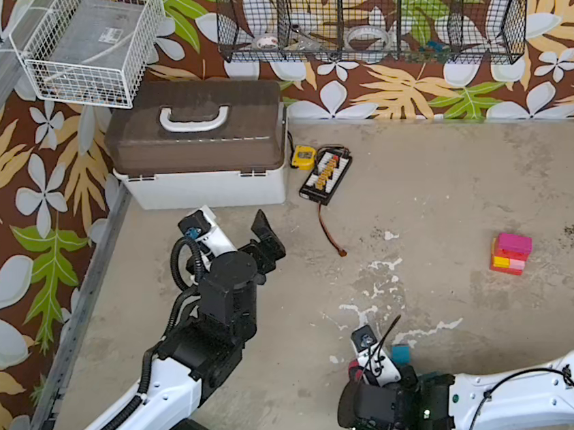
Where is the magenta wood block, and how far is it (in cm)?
(517, 256), 94.0 cm
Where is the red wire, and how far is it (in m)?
(342, 251), 1.001 m
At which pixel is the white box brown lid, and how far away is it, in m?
(237, 137), 0.890 m
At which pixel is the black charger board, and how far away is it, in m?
(333, 161), 1.128 m
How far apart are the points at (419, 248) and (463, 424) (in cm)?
47.6
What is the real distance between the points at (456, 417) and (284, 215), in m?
0.597
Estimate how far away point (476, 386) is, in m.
0.562
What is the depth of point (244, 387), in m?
0.843
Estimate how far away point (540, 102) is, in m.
1.225
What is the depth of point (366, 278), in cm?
97.0
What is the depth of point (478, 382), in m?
0.563
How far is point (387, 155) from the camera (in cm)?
117.1
